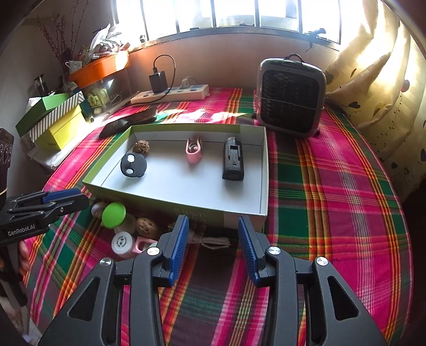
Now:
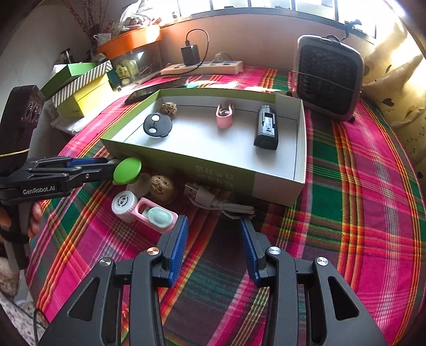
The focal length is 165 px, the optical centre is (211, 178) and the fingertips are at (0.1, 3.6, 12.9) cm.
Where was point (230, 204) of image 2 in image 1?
[208, 238]
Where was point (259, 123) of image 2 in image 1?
[226, 157]
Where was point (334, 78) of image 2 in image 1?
[296, 99]
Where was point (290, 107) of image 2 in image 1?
[254, 136]
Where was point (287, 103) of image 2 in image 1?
[251, 133]
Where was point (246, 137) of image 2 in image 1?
[215, 170]
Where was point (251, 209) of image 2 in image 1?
[226, 240]
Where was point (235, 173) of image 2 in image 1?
[207, 212]
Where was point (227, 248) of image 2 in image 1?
[211, 273]
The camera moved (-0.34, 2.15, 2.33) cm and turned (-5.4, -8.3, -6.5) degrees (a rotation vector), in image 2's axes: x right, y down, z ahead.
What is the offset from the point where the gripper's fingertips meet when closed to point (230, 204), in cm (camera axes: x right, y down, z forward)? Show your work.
Same point in image 1: (208, 238)
Lens distortion: too large to triangulate
Depth by eye ≈ 12.9 cm
Right of the camera = (x − centre x) × depth / focal length = (230 − 211) × 12.9 / 165 = 1.5 cm
Down from the camera = (y − centre y) × depth / focal length = (204 − 178) × 12.9 / 165 = 2.0 cm
Offset = (right, down, depth) − fingertips = (1.5, 2.0, 12.9) − (0.1, 3.6, 12.9) = (1.4, -1.6, 0.0) cm
Would the fingertips close on that exact spot? maybe
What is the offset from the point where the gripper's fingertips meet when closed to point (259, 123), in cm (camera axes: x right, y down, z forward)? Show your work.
Same point in image 1: (226, 157)
Lens distortion: too large to triangulate
Depth by eye ≈ 17.6 cm
Right of the camera ≈ 5.5 cm
Down from the camera ≈ -6.3 cm
Offset = (right, down, depth) − fingertips = (5.5, -6.3, 17.6) − (0.1, 3.6, 12.9) = (5.4, -9.9, 4.7) cm
Would the fingertips close on that exact spot? no
